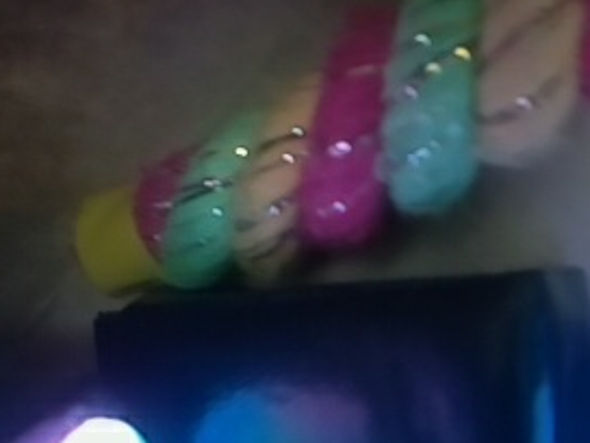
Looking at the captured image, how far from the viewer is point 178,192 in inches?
3.38

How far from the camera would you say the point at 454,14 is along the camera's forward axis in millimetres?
68

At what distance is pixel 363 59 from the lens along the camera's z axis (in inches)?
2.97

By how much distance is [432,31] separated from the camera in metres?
0.069

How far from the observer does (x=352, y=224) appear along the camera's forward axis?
0.079 metres

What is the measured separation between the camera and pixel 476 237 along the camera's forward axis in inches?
3.51
